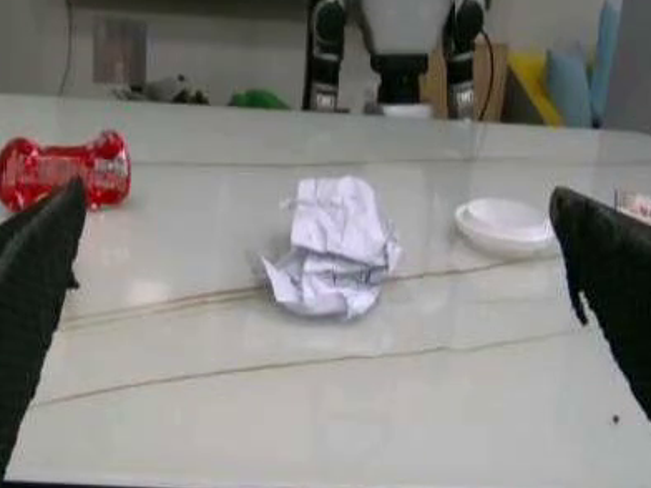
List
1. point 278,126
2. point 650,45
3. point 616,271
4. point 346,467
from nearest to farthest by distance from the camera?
1. point 616,271
2. point 346,467
3. point 278,126
4. point 650,45

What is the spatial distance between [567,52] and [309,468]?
8.510 ft

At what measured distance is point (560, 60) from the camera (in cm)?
238.9

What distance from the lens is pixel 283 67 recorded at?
2556 millimetres

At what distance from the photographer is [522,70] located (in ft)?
8.449

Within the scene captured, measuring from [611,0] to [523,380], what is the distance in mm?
2689

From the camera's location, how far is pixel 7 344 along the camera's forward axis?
0.080m

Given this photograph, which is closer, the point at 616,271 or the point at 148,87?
the point at 616,271

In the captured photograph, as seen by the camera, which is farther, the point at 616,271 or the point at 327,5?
the point at 327,5

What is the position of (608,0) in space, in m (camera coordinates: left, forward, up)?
(-1.311, 2.607, 0.856)

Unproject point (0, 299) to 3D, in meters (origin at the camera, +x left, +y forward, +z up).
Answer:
(0.050, 0.078, -0.007)

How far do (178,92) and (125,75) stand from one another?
316mm

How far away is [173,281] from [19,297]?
1.177 ft

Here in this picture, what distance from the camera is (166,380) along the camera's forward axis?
0.334 metres

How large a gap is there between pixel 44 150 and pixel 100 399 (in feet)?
0.922

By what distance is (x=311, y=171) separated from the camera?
0.700m

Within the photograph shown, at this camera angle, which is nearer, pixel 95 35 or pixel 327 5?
pixel 327 5

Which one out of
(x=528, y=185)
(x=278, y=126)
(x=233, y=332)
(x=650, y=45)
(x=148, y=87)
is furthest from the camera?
(x=148, y=87)

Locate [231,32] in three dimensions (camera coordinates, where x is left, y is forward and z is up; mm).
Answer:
(448, 2475, 756)

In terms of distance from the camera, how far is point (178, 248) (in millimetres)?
485

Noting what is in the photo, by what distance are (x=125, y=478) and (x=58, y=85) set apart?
8.328ft

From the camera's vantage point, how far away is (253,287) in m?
0.440

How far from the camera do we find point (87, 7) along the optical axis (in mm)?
2344
